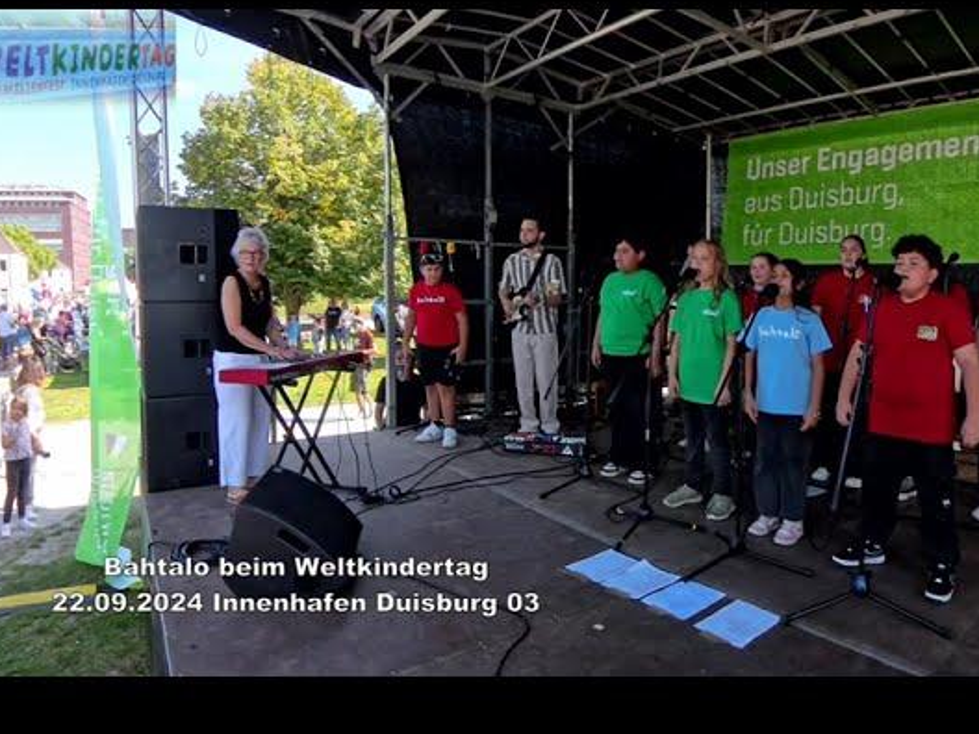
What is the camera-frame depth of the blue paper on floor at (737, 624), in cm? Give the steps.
Edge pixels: (694, 626), (780, 618)
Real span across the line of sight ≈ 33.6 cm
Span in pixels = √((780 - 694)² + (626 - 618)²) = 86 px
Focal length ≈ 660 px
Depth = focal length × real span / span in pixels = 660 × 33.6 / 86 = 257.9 cm
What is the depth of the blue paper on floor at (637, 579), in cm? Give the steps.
Edge pixels: (604, 584), (678, 577)
Real span across the line of sight ≈ 33.3 cm
Span in pixels = √((678 - 604)² + (584 - 577)²) = 74 px
Depth = focal length × real span / span in pixels = 660 × 33.3 / 74 = 297.0 cm
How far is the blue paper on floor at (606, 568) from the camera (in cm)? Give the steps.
Edge pixels: (566, 568), (637, 560)
Real span across the line of sight ≈ 33.7 cm
Span in pixels = √((637 - 566)² + (568 - 560)²) = 71 px
Depth = focal length × real span / span in pixels = 660 × 33.7 / 71 = 313.3 cm
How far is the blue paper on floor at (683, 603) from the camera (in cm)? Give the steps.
Edge pixels: (642, 601), (724, 594)
Real span across the line of sight ≈ 34.8 cm
Span in pixels = √((724 - 642)² + (601 - 594)²) = 82 px
Depth = focal length × real span / span in pixels = 660 × 34.8 / 82 = 280.1 cm
